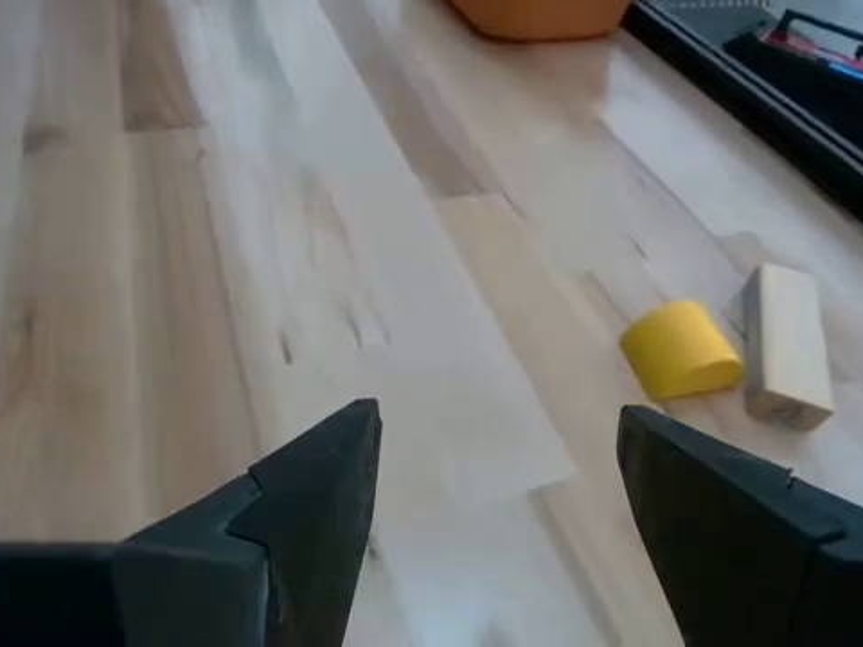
(1) Suppose the lens faces north horizontally: is the tan block at [782, 342] more to the west or east of the image centre?
Solution: east
(2) Sliding the yellow block at [684, 347] straight sideways out of the frame, which way is the longer trip, right or left?
Solution: left
